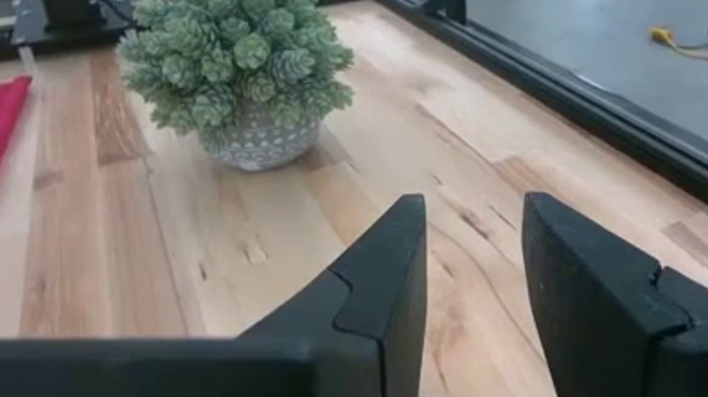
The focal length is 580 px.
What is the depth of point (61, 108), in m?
0.53
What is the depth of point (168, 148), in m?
0.46
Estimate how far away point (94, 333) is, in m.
0.30
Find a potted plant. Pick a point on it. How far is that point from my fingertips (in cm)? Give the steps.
Where the fingertips would meet: at (474, 212), depth ≈ 10.9 cm
Potted plant: at (234, 54), depth ≈ 35.3 cm
Forward = object depth − fingertip depth = 35.3 − 10.9 = 24.4 cm
Right of the fingertips ≈ -12.2 cm
Down from the fingertips ≈ -5.4 cm
Distance = √(forward² + right² + down²) = √(24.4² + (-12.2)² + (-5.4)²) = 27.8 cm
